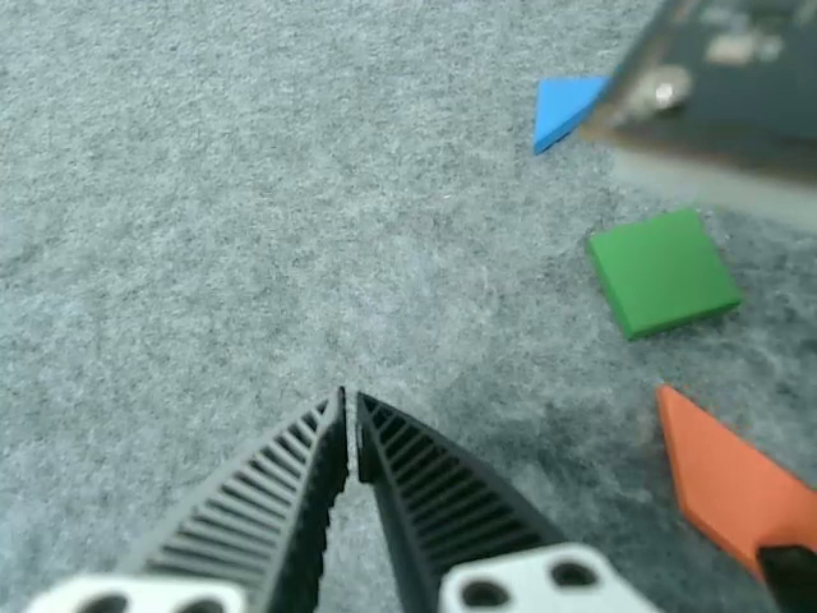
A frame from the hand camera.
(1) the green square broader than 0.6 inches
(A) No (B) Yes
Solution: (B) Yes
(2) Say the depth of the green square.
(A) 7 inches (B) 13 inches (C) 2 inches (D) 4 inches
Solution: (A) 7 inches
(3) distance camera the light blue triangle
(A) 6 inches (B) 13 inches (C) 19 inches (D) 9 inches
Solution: (D) 9 inches
